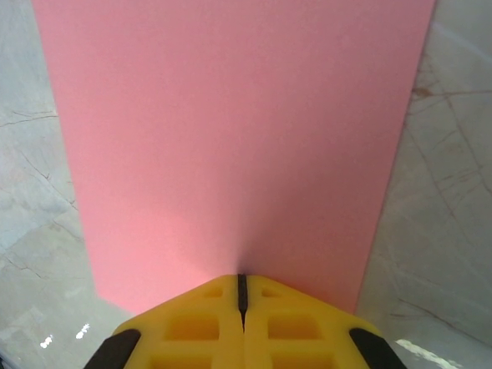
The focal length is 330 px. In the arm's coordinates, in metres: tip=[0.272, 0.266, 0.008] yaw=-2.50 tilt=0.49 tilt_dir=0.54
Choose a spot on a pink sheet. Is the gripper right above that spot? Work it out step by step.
Pink sheet: at (232, 99)
Spot straight below the gripper: (246, 290)
Gap right in the image ≈ -0.002 m
Gap up in the image ≈ 0.055 m
Image right, in the arm's axes = (cos(yaw), sin(yaw)) = (cos(-2.50), sin(-2.50)) = (-0.801, -0.598)
Image up, in the arm's axes = (-sin(yaw), cos(yaw)) = (0.598, -0.801)
Move = gap right × image right + gap up × image up = -0.002 × (-0.801, -0.598) + 0.055 × (0.598, -0.801) = (0.034, -0.043) m
New position = tip + move = (0.272, 0.266) + (0.034, -0.043) = (0.306, 0.223) m
Length of the move = √(0.034² + (-0.043)²) = 0.055 m
Lined up (within 0.02 m)? 0.055 ≥ 0.02, so no
